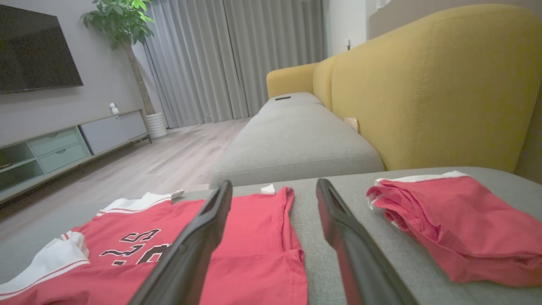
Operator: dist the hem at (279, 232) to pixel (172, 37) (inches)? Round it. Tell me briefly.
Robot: I'd say 168 in.
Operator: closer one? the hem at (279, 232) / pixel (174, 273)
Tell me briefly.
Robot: That's pixel (174, 273).
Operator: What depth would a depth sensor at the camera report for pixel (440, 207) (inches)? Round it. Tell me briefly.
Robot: It's 9 in away.
